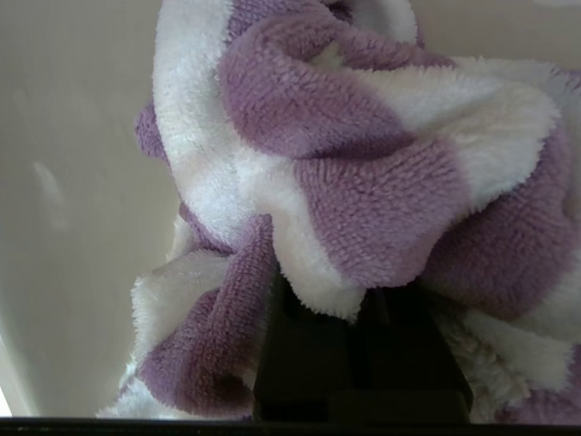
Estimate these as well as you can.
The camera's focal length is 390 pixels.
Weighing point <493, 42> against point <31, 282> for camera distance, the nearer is point <493, 42>.
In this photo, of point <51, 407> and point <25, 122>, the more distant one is point <51, 407>.
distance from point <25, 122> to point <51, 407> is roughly 8.0 in
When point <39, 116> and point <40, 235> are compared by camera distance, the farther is point <40, 235>.
